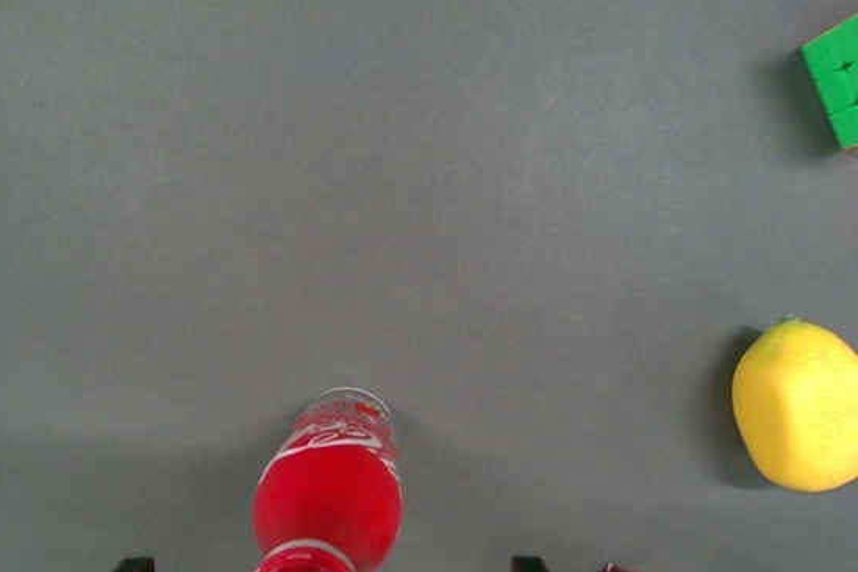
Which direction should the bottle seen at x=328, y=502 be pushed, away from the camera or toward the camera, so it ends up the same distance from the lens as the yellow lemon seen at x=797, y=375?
Away from the camera.
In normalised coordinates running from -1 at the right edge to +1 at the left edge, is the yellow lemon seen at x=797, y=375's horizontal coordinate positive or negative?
Negative.
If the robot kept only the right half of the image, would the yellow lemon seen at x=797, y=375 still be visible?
Yes.
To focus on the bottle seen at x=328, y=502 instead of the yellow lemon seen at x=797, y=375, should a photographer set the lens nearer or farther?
Nearer.
